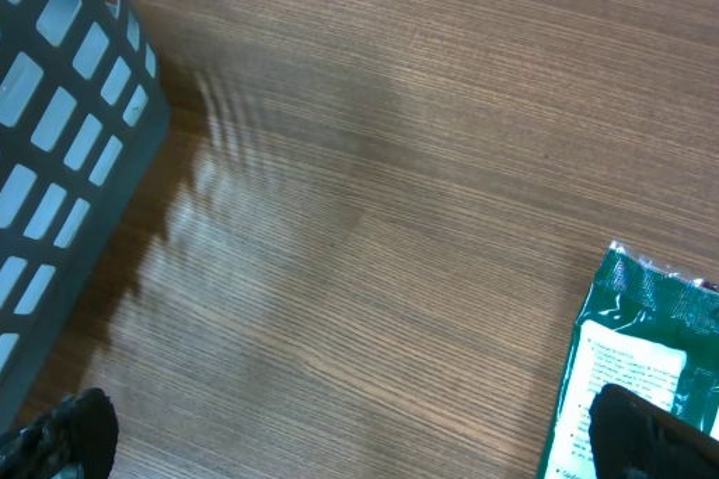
the green packet @ [681, 341] left-right relation to gripper:
Right.
gripper approach distance the green packet @ [681, 341]:
12.1 centimetres.
